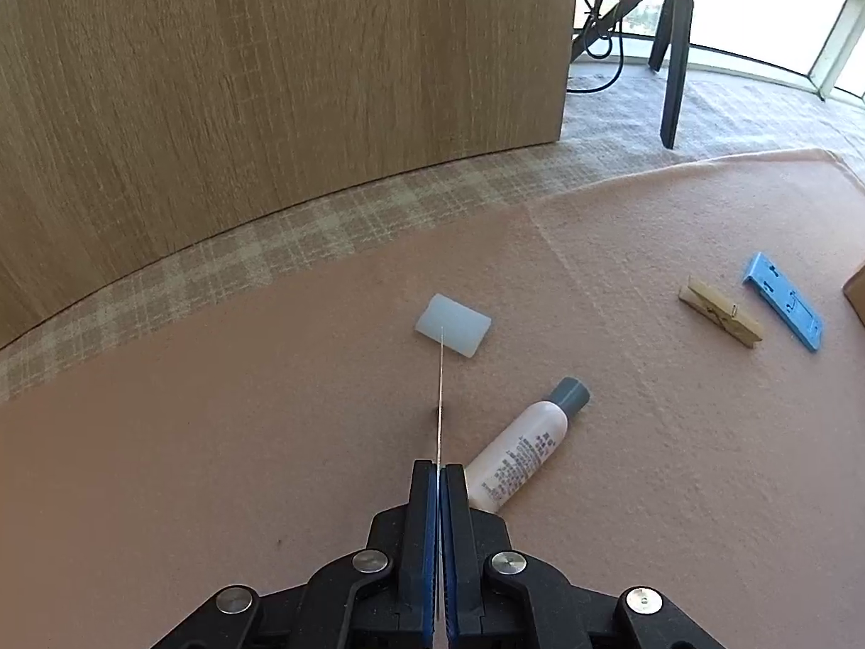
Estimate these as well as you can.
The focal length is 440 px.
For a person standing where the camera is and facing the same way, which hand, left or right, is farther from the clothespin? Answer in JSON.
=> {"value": "left"}
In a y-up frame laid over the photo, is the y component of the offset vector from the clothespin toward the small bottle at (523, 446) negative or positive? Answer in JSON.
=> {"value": "negative"}
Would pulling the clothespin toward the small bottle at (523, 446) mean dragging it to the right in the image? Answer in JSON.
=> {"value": "no"}
